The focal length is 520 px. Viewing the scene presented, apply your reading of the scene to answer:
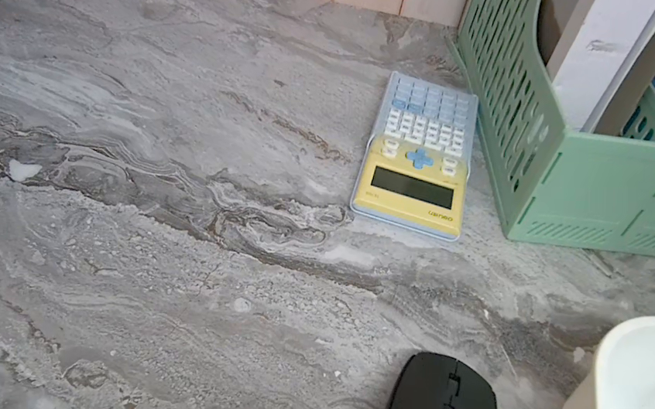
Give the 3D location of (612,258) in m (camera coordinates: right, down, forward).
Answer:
(0.206, 0.039, 0.374)

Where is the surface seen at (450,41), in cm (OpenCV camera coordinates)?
(12.4, -14.8, 55.2)

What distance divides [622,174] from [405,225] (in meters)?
0.138

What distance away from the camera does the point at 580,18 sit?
0.328 metres

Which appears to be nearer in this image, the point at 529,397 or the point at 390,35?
the point at 529,397

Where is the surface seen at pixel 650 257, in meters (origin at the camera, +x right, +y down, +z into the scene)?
(0.237, 0.038, 0.379)

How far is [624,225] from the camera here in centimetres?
36.3

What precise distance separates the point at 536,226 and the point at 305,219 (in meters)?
0.160

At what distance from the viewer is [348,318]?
0.309 m

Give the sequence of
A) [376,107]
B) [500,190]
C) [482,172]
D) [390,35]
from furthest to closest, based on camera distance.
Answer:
1. [390,35]
2. [376,107]
3. [482,172]
4. [500,190]

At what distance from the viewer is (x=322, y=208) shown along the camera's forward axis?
37.0 cm

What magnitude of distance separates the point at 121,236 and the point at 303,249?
0.115 metres

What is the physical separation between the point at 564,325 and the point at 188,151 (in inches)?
11.12

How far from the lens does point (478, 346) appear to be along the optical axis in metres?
0.309

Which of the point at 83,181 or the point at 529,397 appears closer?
the point at 529,397

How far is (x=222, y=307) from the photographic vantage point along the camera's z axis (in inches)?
11.91

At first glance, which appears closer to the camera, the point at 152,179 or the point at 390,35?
the point at 152,179

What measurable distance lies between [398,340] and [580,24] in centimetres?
20.6

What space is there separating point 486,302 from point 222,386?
175mm

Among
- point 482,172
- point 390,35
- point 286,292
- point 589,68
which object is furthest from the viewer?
point 390,35

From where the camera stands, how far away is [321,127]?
0.430m

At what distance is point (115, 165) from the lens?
1.209 feet

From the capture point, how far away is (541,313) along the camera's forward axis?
1.093ft
